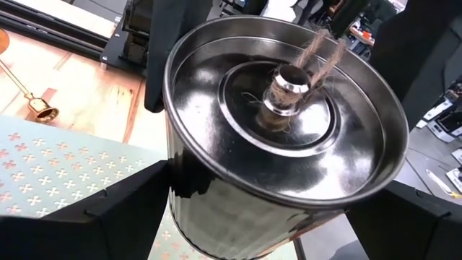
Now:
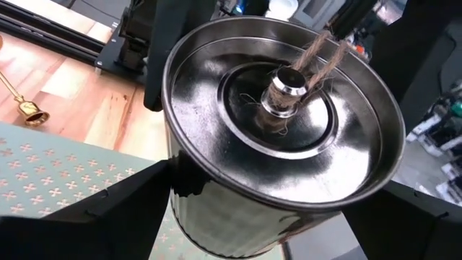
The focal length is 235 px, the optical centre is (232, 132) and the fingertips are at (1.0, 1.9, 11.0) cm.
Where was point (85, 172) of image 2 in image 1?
[97, 164]
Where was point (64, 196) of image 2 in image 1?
[78, 187]
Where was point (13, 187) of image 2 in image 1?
[30, 180]
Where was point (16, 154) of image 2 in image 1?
[30, 149]
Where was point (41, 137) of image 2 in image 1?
[53, 131]
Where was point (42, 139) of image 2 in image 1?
[55, 133]
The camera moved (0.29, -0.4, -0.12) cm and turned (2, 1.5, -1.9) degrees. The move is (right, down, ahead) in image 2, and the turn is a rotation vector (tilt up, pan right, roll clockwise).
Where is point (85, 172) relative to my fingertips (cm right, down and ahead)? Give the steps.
Same point in image 1: (97, 164)
Lens distortion: small
Corrected for the turn = (97, 164) rotated by (-2, -1.5, 1.9) degrees = (87, 168)
Parallax in y = 168 - 172 = -4 px, too small to triangulate
Depth: about 22.8 cm
Right of the camera: about -14.5 cm
Down from the camera: about 3.9 cm
Offset = (right, down, depth) - fingertips = (-14.5, 3.9, 22.8) - (1.0, 1.9, 11.0) = (-15.5, 2.0, 11.8) cm
Between the fingers? no
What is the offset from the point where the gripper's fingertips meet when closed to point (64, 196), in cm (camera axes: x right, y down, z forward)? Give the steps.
Same point in image 1: (78, 187)
Lens distortion: small
Corrected for the turn = (78, 187) rotated by (-2, -1.5, 1.9) degrees = (66, 191)
Parallax in y = 191 - 196 = -5 px, too small to triangulate
Depth: about 20.4 cm
Right of the camera: about -14.9 cm
Down from the camera: about 5.6 cm
Offset = (right, down, depth) - fingertips = (-14.9, 5.6, 20.4) - (1.0, 1.9, 11.0) = (-15.9, 3.7, 9.4) cm
Between the fingers? no
